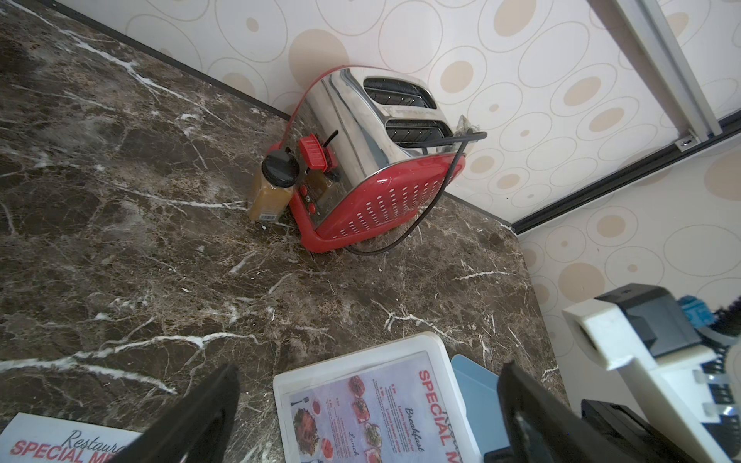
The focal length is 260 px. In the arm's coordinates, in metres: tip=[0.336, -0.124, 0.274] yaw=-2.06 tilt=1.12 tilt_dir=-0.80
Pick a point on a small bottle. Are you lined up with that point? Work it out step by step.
Small bottle: at (272, 188)
Going straight down, the gripper lands at: (238, 395)
Gap right in the picture ≈ -0.025 m (as if seen from straight overhead; perspective puts the point's pixel right of the landing spot)
Gap up in the picture ≈ 0.200 m
Picture right, in the arm's axes = (cos(yaw), sin(yaw)) = (cos(-2.06), sin(-2.06)) = (-0.470, -0.883)
Picture up, in the arm's axes = (-sin(yaw), cos(yaw)) = (0.883, -0.470)
Move = gap right × picture right + gap up × picture up = -0.025 × (-0.470, -0.883) + 0.200 × (0.883, -0.470) = (0.188, -0.072) m
Goal = tip + move = (0.336, -0.124) + (0.188, -0.072) = (0.524, -0.196) m
Distance to move = √(0.188² + (-0.072)²) = 0.201 m
Lined up (within 0.02 m)? 0.201 ≥ 0.02, so no
